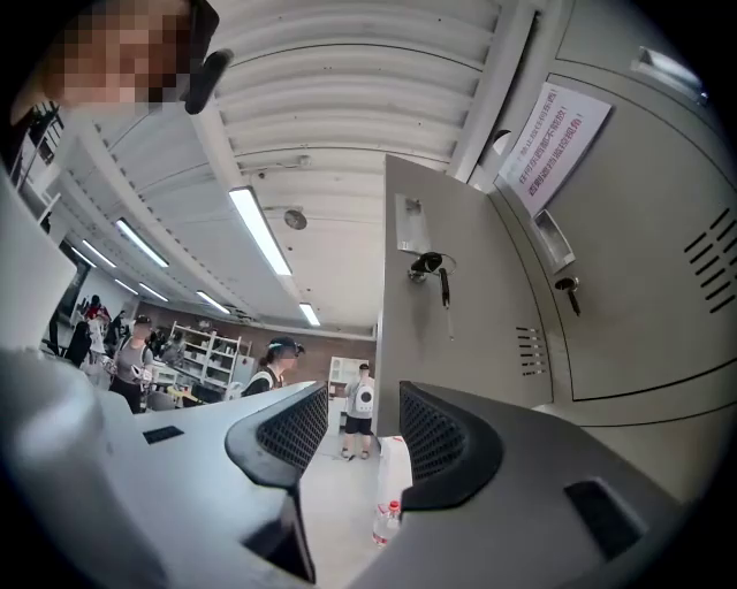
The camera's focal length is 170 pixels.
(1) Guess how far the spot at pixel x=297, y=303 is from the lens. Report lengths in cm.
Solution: 351.1 cm
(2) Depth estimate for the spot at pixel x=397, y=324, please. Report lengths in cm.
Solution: 14.3 cm
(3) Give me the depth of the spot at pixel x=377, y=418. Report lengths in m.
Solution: 0.121 m
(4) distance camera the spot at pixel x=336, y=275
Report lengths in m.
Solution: 2.724 m
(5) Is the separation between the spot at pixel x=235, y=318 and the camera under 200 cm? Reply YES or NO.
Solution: NO
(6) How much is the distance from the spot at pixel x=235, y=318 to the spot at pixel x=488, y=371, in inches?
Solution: 236.5 in
